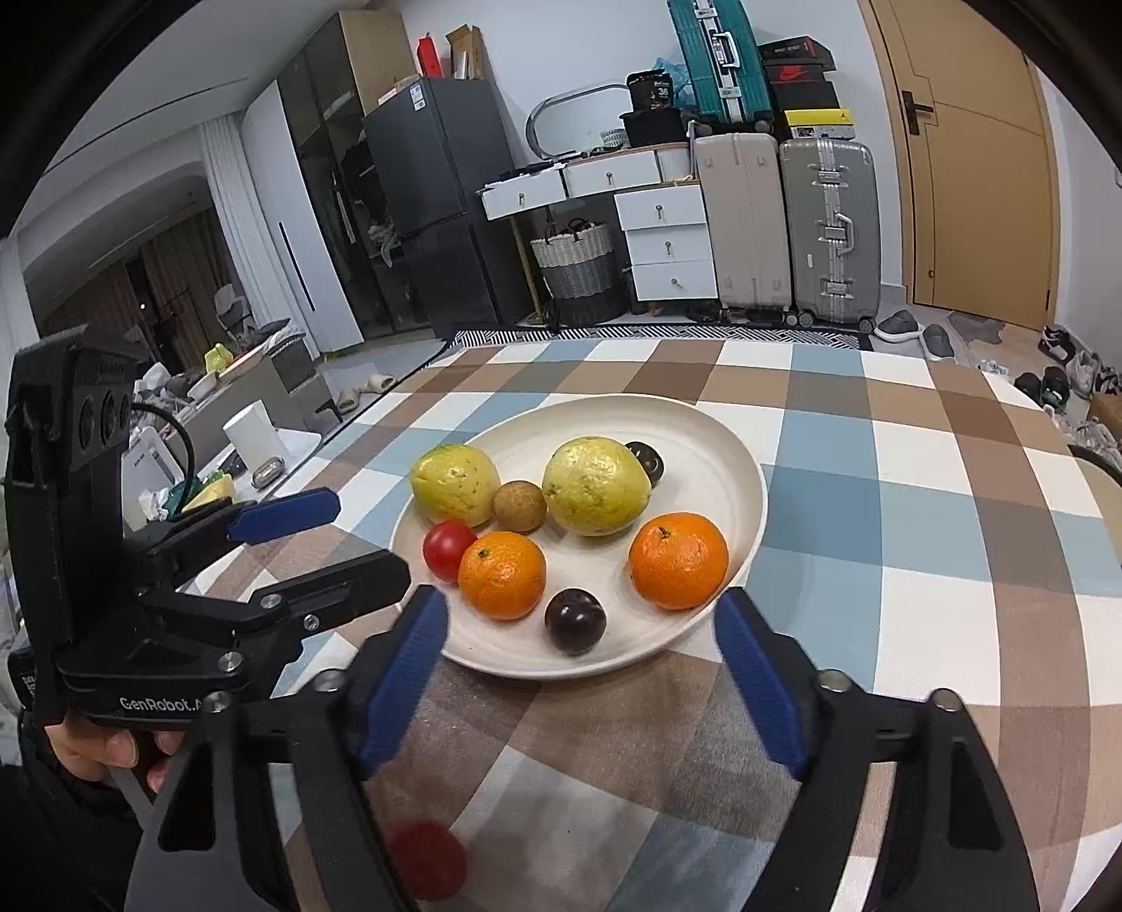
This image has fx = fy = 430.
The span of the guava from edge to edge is 52 mm.
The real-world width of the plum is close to 26 mm.
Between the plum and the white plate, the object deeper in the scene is the white plate.
